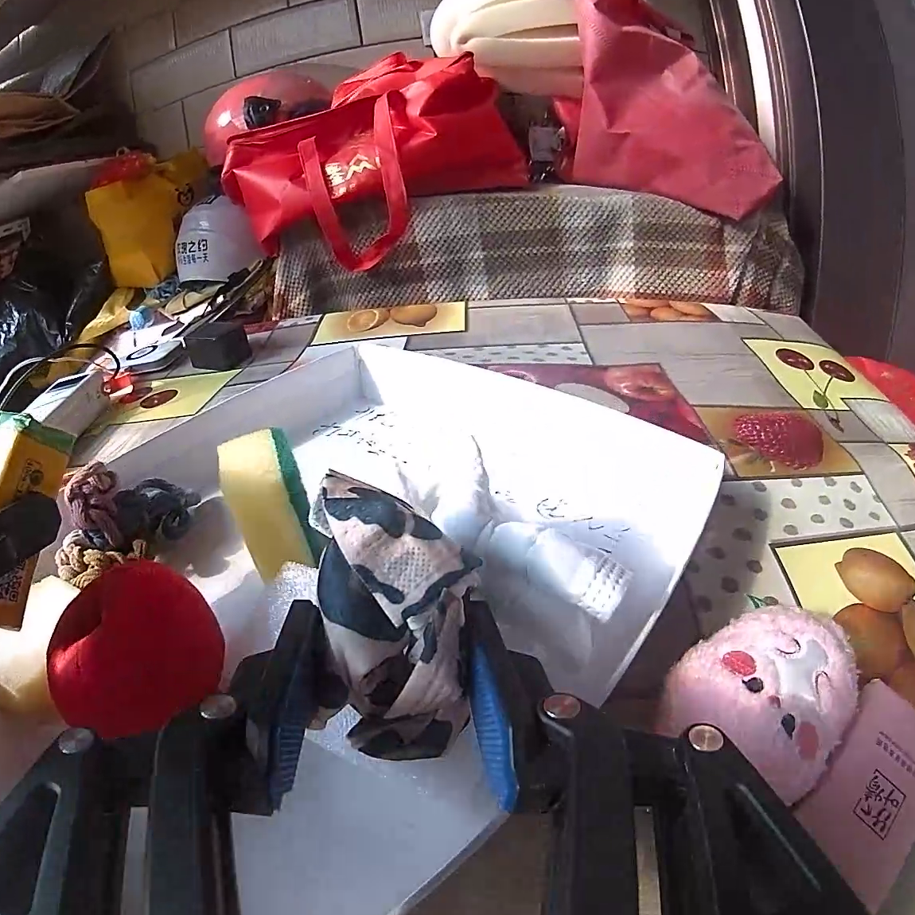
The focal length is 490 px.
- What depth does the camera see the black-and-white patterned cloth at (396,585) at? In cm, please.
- approximately 10.3 cm
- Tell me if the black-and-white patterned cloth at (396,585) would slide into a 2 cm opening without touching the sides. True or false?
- false
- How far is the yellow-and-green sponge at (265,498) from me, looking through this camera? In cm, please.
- approximately 17.2 cm
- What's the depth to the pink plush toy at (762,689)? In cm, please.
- approximately 9.5 cm
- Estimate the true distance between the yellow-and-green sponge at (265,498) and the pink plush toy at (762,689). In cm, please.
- approximately 17.2 cm
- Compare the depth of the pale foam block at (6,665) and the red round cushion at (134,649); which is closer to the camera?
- the red round cushion
